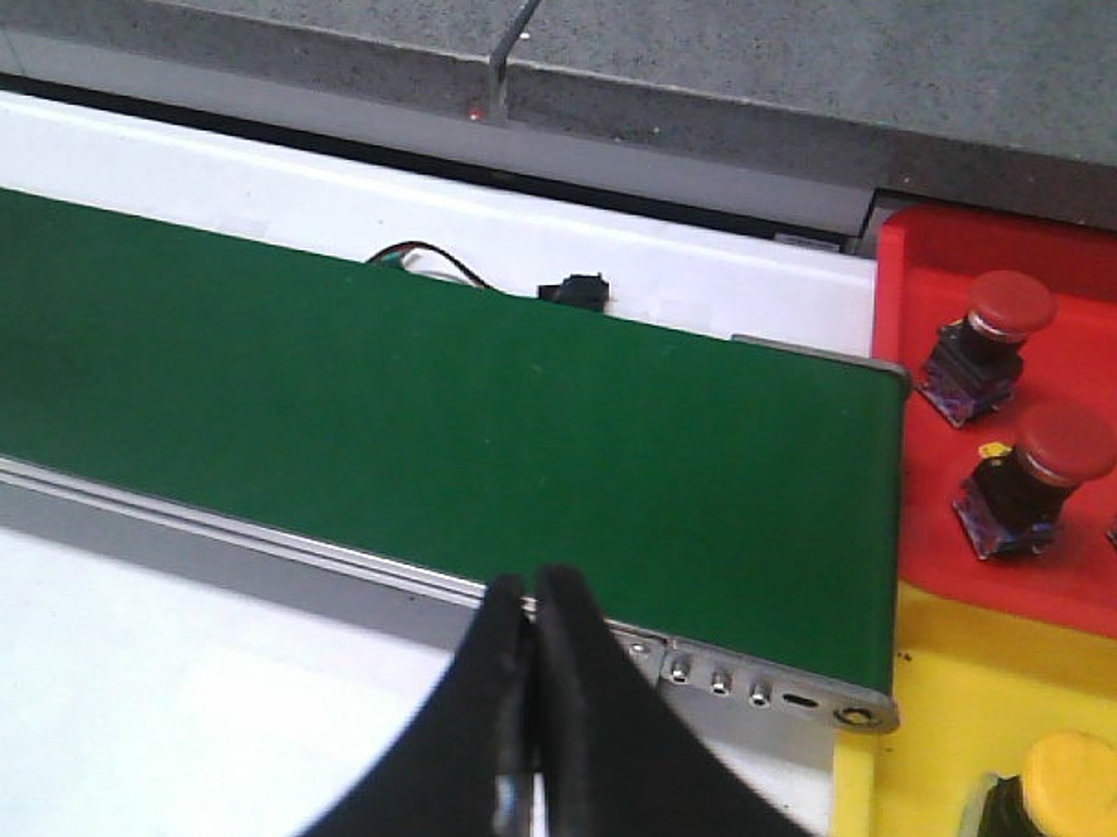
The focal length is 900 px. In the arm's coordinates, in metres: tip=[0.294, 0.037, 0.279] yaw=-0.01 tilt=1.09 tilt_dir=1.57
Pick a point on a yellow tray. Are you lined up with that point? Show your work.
Yellow tray: pixel (935, 696)
Going straight down, the gripper lands: below the picture
Offset right in the picture ≈ 0.159 m
Offset up in the picture ≈ 0.104 m
Picture right, in the arm's axes = (cos(yaw), sin(yaw)) = (cos(-0.01), sin(-0.01)) = (1.000, -0.010)
Picture up, in the arm's axes = (-sin(yaw), cos(yaw)) = (0.010, 1.000)
Move = offset right × picture right + offset up × picture up = 0.159 × (1.000, -0.010) + 0.104 × (0.010, 1.000) = (0.160, 0.102) m
Goal = tip + move = (0.294, 0.037) + (0.160, 0.102) = (0.454, 0.139) m
Length of the move = √(0.160² + 0.102²) = 0.190 m
Lined up (within 0.02 m)? 0.190 ≥ 0.02, so no
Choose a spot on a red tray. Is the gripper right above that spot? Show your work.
Red tray: pixel (917, 344)
Going straight down, the gripper lands: below the picture
Offset right in the picture ≈ 0.206 m
Offset up in the picture ≈ 0.300 m
Picture right, in the arm's axes = (cos(yaw), sin(yaw)) = (cos(-0.01), sin(-0.01)) = (1.000, -0.010)
Picture up, in the arm's axes = (-sin(yaw), cos(yaw)) = (0.010, 1.000)
Move = offset right × picture right + offset up × picture up = 0.206 × (1.000, -0.010) + 0.300 × (0.010, 1.000) = (0.209, 0.298) m
Goal = tip + move = (0.294, 0.037) + (0.209, 0.298) = (0.503, 0.335) m
Length of the move = √(0.209² + 0.298²) = 0.364 m
Lined up (within 0.02 m)? 0.364 ≥ 0.02, so no
